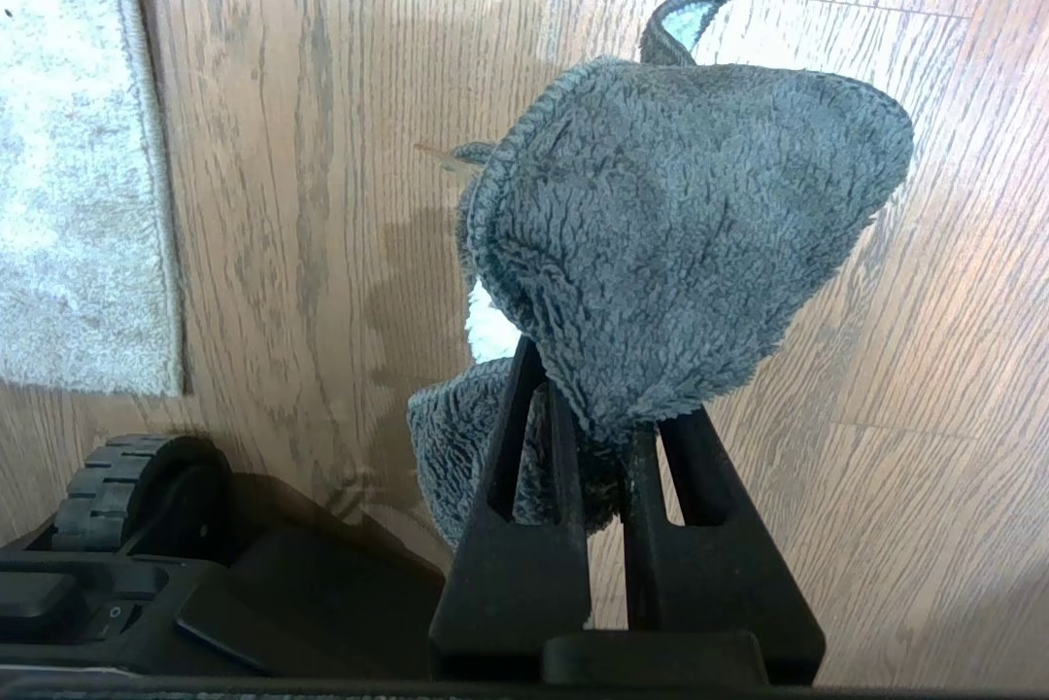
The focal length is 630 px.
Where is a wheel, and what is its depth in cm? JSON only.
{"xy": [113, 499], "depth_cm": 42.2}
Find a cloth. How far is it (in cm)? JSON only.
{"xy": [48, 290], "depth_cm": 46.2}
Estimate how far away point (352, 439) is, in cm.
52.4
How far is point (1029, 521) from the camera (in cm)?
52.6
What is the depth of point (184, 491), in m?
0.472
